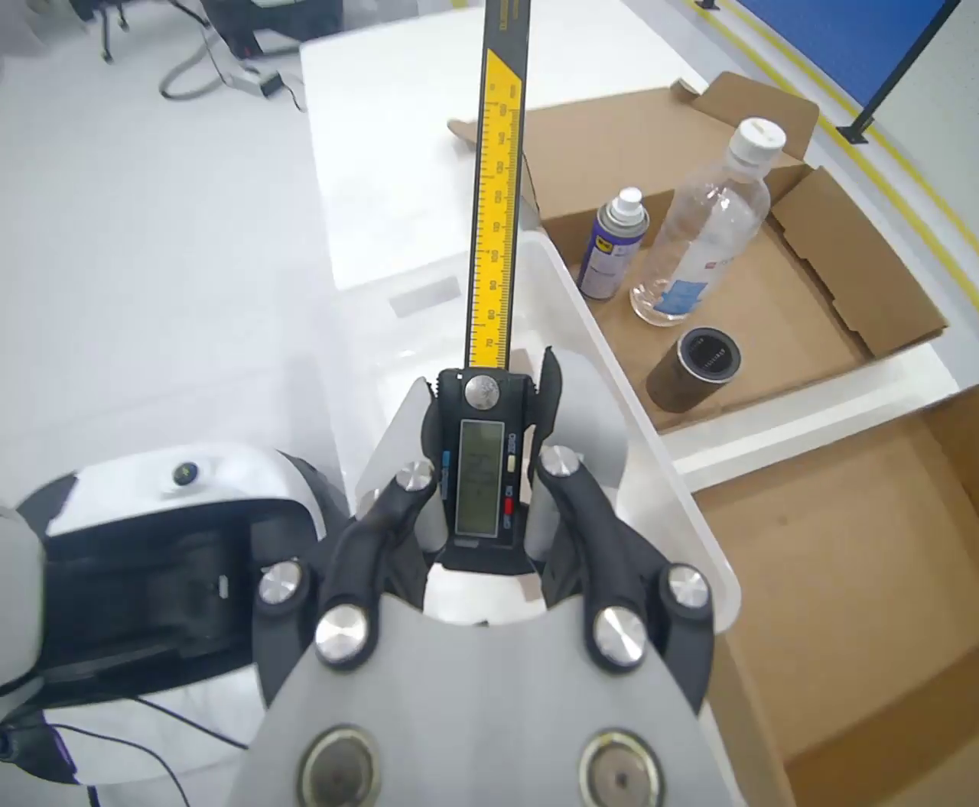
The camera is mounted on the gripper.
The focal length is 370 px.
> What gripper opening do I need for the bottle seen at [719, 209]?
6.5cm
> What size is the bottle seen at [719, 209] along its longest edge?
17.8cm
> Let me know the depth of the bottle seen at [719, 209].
24.7cm
